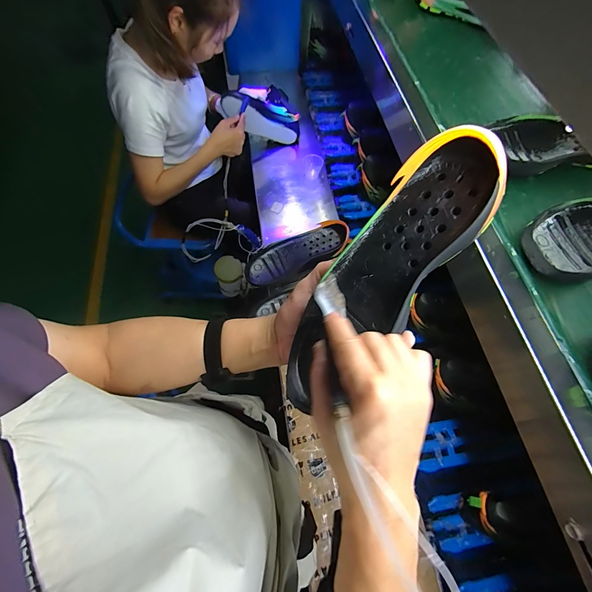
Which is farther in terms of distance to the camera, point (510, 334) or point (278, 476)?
point (510, 334)

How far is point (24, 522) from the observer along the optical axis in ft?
0.533

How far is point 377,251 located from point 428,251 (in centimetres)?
4.9

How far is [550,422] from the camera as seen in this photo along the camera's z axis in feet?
2.293

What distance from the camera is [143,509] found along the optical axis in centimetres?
21.3

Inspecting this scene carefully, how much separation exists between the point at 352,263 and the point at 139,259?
5.776 ft

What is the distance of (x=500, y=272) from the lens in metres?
0.444

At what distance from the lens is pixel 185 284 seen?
4.680ft

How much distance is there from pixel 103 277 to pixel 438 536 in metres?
1.889

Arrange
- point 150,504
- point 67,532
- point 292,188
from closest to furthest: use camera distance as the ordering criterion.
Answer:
point 67,532, point 150,504, point 292,188

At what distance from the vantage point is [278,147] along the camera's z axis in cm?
111.4

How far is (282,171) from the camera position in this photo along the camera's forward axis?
1.056 metres

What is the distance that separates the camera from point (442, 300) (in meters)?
0.730

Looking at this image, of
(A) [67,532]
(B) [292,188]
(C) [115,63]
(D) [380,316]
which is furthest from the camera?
(B) [292,188]

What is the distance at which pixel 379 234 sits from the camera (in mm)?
316

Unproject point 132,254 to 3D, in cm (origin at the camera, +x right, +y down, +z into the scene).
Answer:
(-94.7, -23.9, 180.1)

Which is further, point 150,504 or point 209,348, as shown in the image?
point 209,348

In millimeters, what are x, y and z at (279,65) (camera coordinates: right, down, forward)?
(-71, -978, 1321)

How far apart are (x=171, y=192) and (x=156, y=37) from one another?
0.350m

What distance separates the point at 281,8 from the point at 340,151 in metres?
0.566

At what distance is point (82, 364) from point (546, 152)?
714mm

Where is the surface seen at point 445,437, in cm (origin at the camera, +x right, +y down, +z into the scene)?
(35.3, 33.5, 73.9)

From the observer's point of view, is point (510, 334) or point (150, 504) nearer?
point (150, 504)
